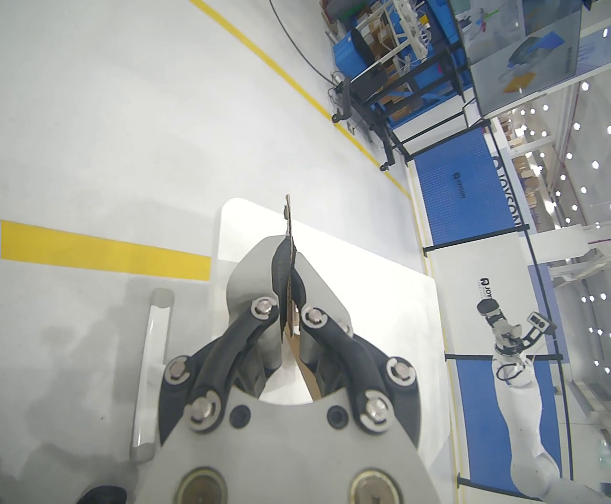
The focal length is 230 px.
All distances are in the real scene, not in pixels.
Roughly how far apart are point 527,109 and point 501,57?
227.4 centimetres

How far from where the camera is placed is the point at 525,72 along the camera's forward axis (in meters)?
1.766

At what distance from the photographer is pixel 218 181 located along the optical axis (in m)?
1.019

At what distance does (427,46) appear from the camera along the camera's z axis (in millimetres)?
2026

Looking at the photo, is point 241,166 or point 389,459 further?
point 241,166

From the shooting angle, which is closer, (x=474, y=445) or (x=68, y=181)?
(x=68, y=181)

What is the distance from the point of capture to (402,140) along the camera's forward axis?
3204mm

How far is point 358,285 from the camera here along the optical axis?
479 millimetres

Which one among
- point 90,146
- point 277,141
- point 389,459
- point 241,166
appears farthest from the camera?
point 277,141

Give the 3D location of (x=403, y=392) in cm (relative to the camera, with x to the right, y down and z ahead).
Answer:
(3.2, 3.9, 6.3)

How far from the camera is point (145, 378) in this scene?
25.51 inches

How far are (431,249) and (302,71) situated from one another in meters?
2.713

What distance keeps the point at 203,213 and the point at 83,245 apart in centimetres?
41.3

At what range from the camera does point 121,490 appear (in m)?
0.545

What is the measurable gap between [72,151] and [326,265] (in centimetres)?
84.9

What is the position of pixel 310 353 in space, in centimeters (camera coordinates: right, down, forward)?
(0.7, 3.8, 8.9)

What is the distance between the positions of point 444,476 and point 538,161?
4.408m

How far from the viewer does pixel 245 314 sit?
3.44 inches

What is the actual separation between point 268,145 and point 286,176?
0.659ft

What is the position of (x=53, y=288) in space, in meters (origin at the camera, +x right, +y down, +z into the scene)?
(-0.637, 0.085, 0.567)

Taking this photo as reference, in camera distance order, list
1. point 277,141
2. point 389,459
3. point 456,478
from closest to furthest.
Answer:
1. point 389,459
2. point 277,141
3. point 456,478

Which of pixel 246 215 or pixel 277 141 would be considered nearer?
pixel 246 215

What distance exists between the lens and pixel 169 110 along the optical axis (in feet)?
3.015
